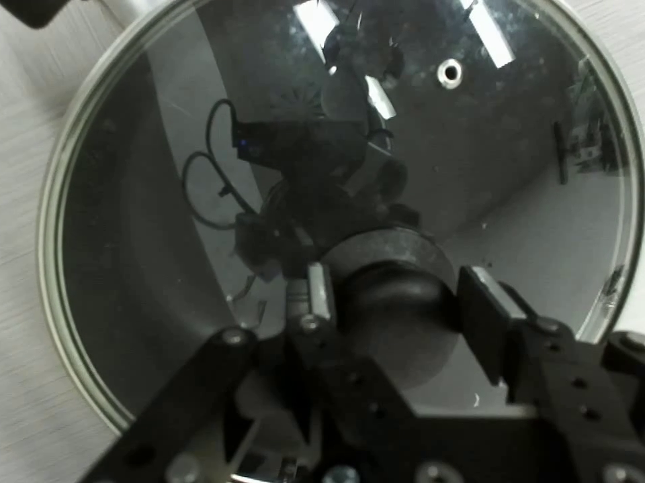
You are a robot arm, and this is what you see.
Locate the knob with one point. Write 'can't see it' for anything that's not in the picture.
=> <396, 302>
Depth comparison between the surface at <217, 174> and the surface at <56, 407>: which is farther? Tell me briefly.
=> The surface at <56, 407> is further away.
